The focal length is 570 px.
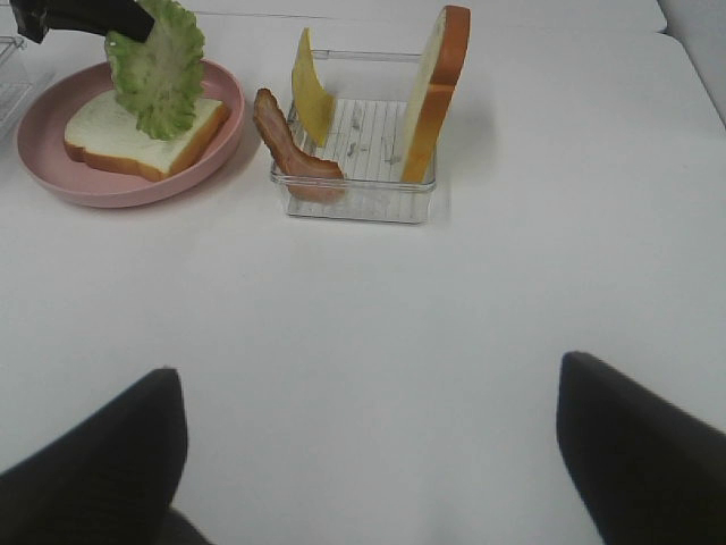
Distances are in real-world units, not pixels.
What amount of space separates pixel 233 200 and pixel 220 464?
0.233 metres

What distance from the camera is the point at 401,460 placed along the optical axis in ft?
1.155

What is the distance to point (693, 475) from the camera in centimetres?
7.6

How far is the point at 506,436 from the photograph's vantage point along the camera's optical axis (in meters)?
0.361

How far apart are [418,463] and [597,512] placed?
25.9cm

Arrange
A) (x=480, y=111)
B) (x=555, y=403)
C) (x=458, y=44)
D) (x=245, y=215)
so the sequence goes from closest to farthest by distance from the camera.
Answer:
(x=555, y=403) → (x=458, y=44) → (x=245, y=215) → (x=480, y=111)

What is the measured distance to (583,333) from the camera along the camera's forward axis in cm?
41.0

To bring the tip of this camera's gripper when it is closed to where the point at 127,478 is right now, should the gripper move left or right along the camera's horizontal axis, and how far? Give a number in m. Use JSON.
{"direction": "left", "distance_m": 0.039}

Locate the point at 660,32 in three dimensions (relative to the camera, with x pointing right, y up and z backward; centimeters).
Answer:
(35.1, 25.9, -67.6)

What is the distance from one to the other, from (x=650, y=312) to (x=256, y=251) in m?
0.305

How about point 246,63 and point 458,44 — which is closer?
point 458,44

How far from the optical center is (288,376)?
0.390m

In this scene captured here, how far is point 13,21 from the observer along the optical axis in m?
0.701

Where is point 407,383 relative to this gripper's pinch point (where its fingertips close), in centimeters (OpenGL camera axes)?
(3.0, -5.8, -26.5)

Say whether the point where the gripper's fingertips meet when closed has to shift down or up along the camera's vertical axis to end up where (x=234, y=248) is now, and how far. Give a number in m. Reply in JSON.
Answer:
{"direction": "up", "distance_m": 0.034}

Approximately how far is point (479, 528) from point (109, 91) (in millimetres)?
525

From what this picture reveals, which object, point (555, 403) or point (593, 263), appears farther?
point (593, 263)

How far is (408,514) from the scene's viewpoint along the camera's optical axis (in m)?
0.332

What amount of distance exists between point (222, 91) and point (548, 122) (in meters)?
0.327

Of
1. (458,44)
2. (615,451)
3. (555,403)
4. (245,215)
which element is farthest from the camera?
(245,215)

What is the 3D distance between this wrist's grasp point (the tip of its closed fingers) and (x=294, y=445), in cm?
25.9

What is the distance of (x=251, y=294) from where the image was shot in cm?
43.5

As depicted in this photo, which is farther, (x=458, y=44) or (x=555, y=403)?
(x=458, y=44)

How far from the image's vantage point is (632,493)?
0.093 metres

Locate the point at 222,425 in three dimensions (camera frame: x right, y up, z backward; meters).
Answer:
(-0.091, -0.112, -0.369)

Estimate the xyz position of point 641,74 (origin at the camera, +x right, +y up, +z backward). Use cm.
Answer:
(30.0, 19.1, -61.6)

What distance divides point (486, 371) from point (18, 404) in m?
0.313
